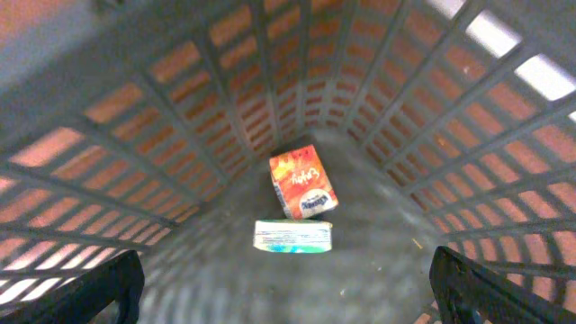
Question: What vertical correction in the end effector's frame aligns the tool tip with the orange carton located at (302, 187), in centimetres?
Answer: down by 9.2

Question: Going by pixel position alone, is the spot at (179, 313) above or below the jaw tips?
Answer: below

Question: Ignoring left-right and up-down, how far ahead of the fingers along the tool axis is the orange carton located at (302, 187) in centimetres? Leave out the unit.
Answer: 20.3

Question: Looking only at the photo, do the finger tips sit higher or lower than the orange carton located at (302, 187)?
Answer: lower

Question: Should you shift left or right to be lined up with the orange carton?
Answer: right

